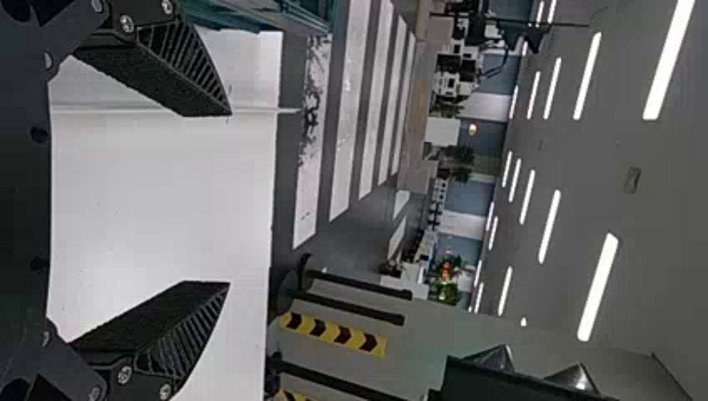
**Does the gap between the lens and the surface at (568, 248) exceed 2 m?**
yes

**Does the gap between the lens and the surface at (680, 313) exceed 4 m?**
no

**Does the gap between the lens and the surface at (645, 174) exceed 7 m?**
no

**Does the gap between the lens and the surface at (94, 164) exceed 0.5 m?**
no

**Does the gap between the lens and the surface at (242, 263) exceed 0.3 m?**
yes

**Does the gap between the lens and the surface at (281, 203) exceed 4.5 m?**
no

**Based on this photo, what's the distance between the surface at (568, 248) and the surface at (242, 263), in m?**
5.3 m

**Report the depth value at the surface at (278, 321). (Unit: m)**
2.6 m

